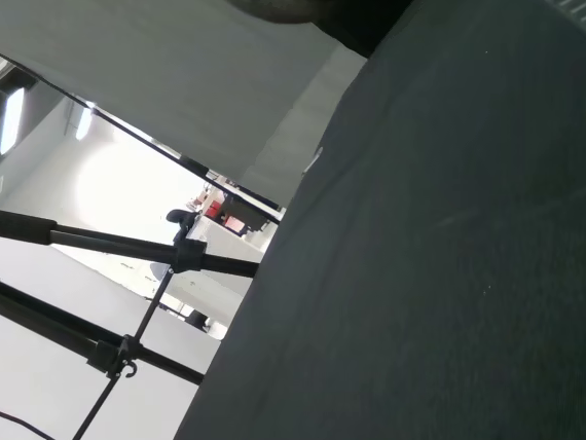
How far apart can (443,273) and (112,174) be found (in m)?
7.553

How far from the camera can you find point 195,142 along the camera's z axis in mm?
2234

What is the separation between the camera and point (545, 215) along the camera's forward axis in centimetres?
20.3

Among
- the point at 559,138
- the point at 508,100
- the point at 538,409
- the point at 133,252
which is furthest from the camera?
the point at 133,252

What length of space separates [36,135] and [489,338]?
7.736 meters

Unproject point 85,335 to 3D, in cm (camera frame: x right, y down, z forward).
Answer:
(-27.0, 15.1, 82.5)

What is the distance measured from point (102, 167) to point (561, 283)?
766.8cm

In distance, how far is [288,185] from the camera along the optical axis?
2290mm

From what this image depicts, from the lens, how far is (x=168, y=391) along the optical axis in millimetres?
2134

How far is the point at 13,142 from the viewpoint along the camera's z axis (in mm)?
6915

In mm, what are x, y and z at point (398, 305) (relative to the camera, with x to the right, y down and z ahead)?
(45, 37, 270)

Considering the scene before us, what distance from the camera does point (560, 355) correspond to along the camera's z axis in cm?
15.8

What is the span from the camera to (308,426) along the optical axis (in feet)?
0.939

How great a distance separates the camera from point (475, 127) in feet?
1.016

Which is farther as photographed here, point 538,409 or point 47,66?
point 47,66

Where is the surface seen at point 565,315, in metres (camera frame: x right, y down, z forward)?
(0.071, 0.025, 0.165)

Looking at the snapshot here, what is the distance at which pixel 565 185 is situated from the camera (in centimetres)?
20.2

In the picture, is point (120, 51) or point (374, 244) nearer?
point (374, 244)

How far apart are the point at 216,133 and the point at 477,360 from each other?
81.00 inches

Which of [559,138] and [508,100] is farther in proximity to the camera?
[508,100]

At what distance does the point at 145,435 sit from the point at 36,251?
0.896 meters

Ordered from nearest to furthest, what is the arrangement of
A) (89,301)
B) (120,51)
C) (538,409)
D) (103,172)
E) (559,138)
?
(538,409), (559,138), (120,51), (89,301), (103,172)

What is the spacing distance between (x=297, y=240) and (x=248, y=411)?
0.211 meters
